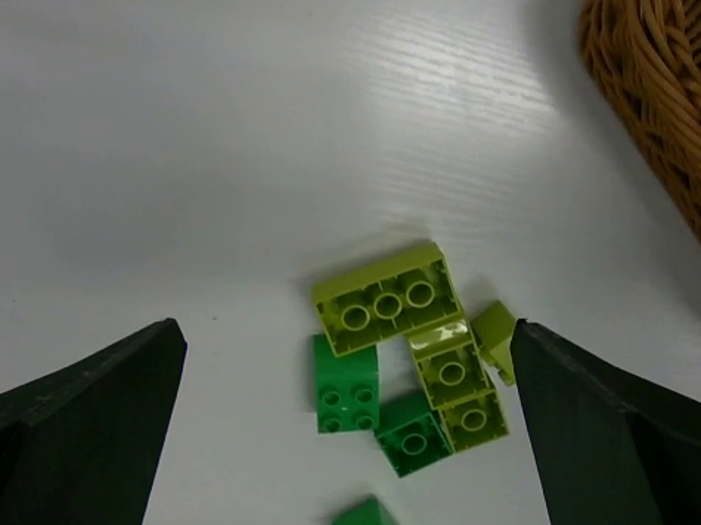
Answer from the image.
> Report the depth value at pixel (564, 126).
26.4 cm
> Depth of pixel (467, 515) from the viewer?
34.6 cm
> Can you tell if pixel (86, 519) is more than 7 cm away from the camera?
yes
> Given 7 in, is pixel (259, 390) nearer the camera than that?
no
